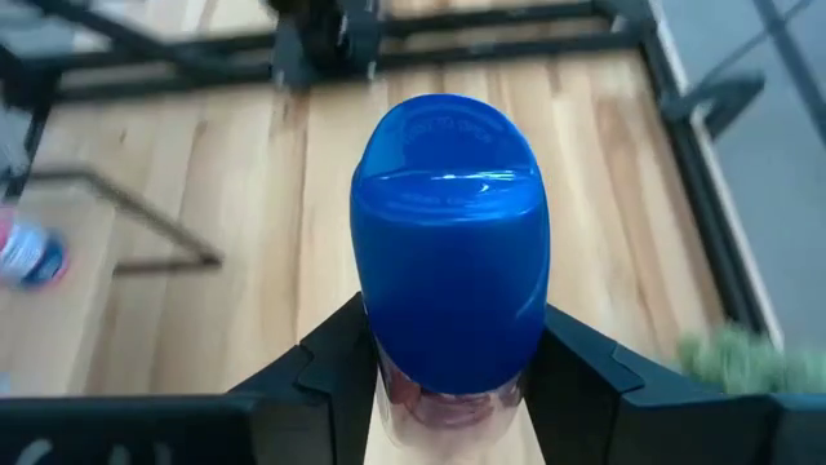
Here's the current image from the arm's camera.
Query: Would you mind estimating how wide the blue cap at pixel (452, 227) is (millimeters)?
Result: Something like 35mm.
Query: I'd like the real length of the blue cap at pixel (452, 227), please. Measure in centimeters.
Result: About 6.0cm.
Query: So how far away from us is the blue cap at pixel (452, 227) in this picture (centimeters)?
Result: The blue cap at pixel (452, 227) sits about 6.7cm away.
